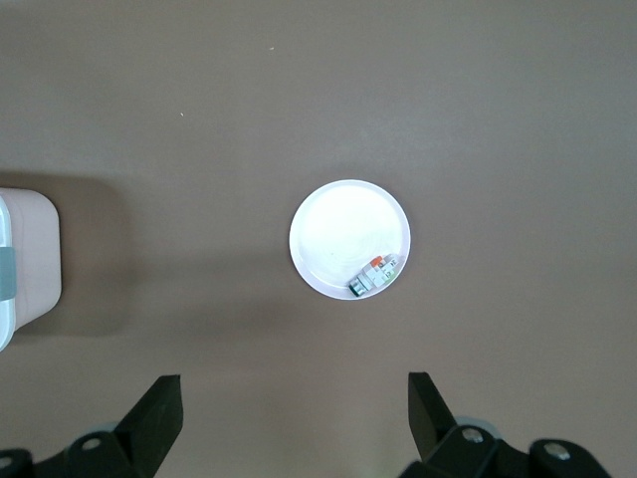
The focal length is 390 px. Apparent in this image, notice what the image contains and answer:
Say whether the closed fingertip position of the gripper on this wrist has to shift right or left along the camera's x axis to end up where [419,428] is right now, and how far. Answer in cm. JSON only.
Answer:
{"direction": "right", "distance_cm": 4.5}

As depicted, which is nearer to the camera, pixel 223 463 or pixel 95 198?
pixel 95 198

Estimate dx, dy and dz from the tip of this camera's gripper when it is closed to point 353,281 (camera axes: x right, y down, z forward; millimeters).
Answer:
(61, 2, 426)

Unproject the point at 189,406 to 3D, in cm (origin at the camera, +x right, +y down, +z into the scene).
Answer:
(-21.8, 27.6, 63.5)

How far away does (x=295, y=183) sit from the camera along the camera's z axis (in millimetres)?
594

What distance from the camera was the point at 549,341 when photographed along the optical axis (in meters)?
0.62

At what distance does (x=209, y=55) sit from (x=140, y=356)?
48.6cm

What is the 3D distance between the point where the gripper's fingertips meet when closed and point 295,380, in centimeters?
49.6

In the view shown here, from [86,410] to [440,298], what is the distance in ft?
2.02

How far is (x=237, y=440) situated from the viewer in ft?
2.11

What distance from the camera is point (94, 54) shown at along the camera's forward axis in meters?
0.57

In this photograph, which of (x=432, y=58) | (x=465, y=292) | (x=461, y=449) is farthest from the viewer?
(x=465, y=292)

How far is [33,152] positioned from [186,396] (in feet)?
1.49

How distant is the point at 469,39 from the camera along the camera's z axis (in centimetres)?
56.6

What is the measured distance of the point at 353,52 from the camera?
57.0cm

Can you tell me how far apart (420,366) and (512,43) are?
0.52 meters

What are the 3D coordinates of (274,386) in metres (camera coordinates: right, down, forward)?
(-0.076, 0.240, 0.631)

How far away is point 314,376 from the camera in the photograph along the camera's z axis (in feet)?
2.06

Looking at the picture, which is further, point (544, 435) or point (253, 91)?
point (544, 435)

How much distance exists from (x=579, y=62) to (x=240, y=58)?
506mm

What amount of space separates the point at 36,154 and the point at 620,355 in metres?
0.98

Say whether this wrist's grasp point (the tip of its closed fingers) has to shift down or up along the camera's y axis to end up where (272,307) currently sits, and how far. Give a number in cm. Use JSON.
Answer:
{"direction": "down", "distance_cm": 4.7}

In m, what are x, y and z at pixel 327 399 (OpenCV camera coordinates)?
(0.012, 0.262, 0.632)

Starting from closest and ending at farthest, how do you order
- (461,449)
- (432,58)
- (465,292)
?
1. (461,449)
2. (432,58)
3. (465,292)

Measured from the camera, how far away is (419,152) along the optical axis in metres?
0.59

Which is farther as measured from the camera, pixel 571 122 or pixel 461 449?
pixel 571 122

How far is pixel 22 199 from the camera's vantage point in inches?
20.44
